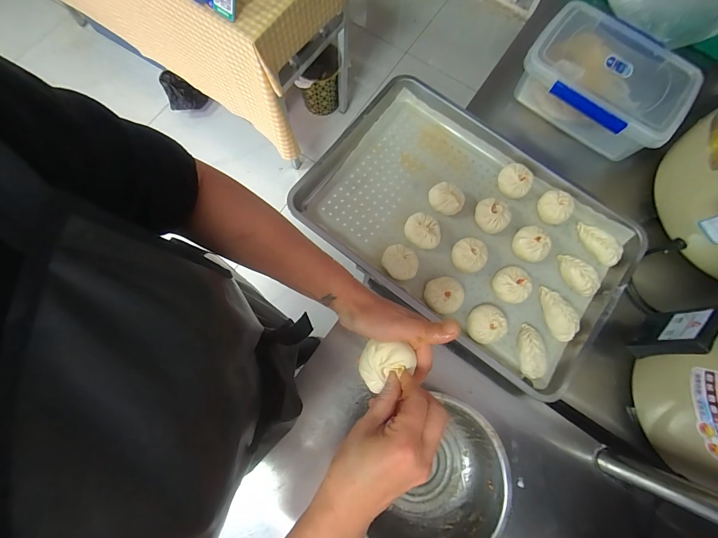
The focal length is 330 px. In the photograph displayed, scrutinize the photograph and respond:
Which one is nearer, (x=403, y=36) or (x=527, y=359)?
(x=527, y=359)

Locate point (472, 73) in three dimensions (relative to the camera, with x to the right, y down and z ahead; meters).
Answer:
(0.734, -1.262, 2.128)

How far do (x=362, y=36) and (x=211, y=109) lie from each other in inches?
36.02

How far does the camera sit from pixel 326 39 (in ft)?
3.854

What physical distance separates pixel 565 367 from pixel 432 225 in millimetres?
340

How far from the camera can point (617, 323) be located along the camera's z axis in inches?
24.93

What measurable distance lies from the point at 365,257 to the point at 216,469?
446 millimetres

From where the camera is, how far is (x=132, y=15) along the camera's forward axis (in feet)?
3.776

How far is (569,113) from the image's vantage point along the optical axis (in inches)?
27.27

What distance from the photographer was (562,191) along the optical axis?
0.638 meters

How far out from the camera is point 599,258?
24.72 inches

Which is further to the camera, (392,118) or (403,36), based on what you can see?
(403,36)

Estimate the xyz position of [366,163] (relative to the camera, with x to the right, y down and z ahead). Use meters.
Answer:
(0.016, -0.219, 0.683)

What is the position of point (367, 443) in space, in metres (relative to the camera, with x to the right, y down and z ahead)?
(0.007, 0.145, 0.274)

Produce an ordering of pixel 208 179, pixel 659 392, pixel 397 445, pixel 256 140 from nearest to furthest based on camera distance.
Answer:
1. pixel 397 445
2. pixel 208 179
3. pixel 659 392
4. pixel 256 140

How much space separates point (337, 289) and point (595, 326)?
0.499 m

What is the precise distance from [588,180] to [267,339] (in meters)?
0.721

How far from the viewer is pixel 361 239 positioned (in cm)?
64.0

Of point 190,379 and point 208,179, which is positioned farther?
point 208,179

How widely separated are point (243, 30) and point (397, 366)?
0.965 metres

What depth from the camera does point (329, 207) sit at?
65.7 centimetres

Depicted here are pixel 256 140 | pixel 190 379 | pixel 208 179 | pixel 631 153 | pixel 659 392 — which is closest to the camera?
pixel 190 379

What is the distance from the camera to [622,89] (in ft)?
2.108
